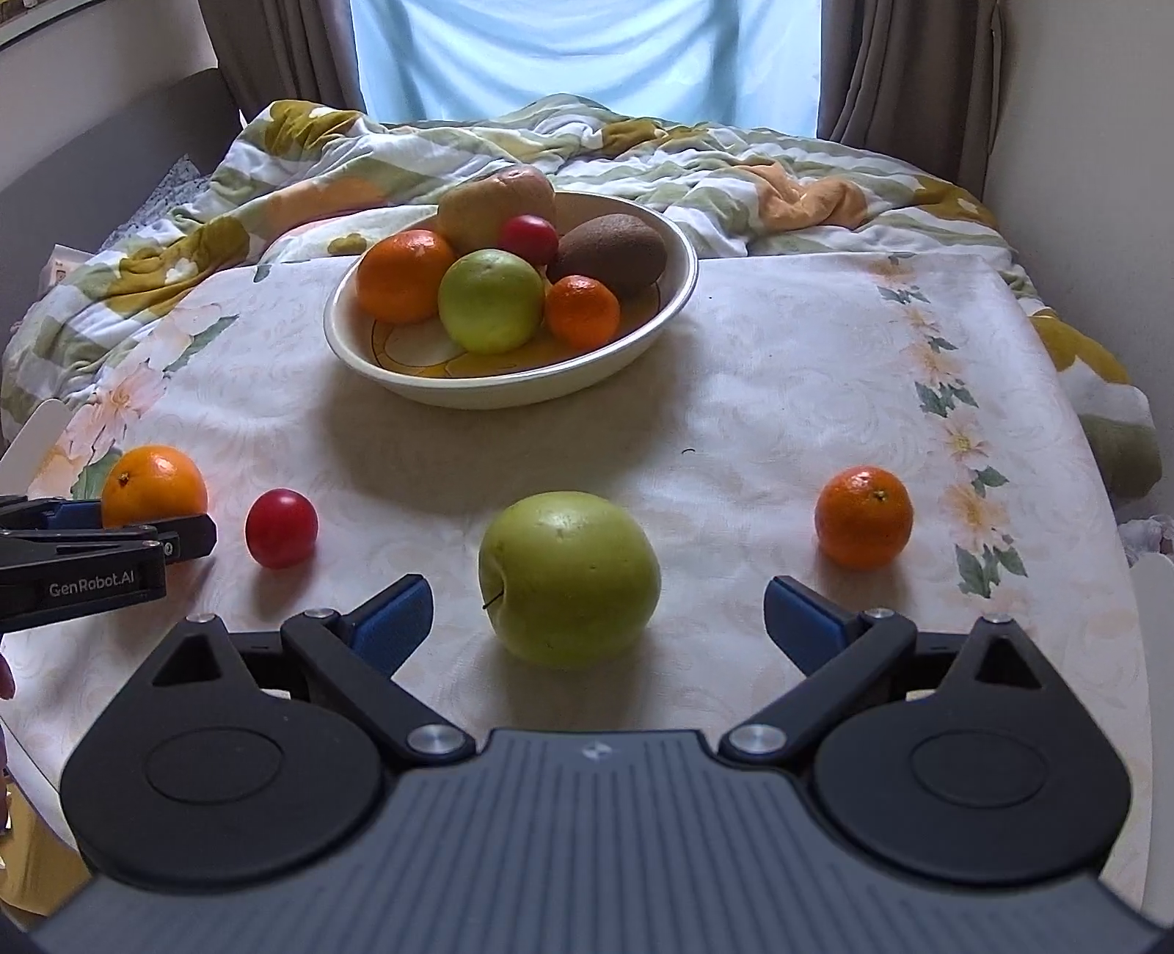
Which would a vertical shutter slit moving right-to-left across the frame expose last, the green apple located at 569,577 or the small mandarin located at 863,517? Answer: the green apple
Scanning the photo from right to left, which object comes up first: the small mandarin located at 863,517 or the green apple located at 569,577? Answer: the small mandarin
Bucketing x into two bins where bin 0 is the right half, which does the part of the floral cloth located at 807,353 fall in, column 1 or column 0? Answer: column 0
